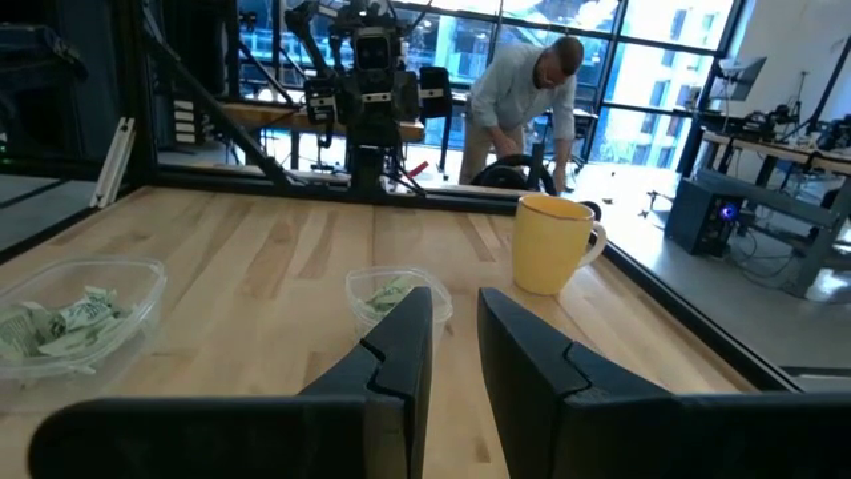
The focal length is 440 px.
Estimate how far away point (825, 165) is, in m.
2.50
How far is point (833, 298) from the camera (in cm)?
279.4
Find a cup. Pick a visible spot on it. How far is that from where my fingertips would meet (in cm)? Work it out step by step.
Where the fingertips would meet: at (463, 312), depth ≈ 10.9 cm
Cup: at (553, 221), depth ≈ 46.5 cm
Forward = object depth - fingertip depth = 46.5 - 10.9 = 35.6 cm
Right of the fingertips ≈ 13.1 cm
Down from the fingertips ≈ -3.7 cm
Distance = √(forward² + right² + down²) = √(35.6² + 13.1² + (-3.7)²) = 38.1 cm
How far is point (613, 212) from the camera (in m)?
4.04
